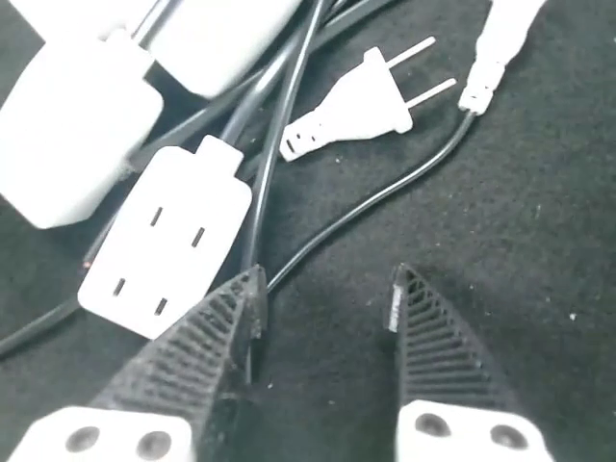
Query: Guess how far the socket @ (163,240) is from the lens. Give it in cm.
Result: 12.4
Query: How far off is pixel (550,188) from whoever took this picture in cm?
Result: 13.1
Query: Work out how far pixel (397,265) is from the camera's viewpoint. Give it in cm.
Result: 13.4
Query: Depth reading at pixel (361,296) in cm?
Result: 13.5
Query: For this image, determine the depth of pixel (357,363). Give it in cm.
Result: 13.5
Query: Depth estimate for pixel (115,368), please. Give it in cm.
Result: 14.0
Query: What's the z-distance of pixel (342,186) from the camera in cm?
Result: 13.4
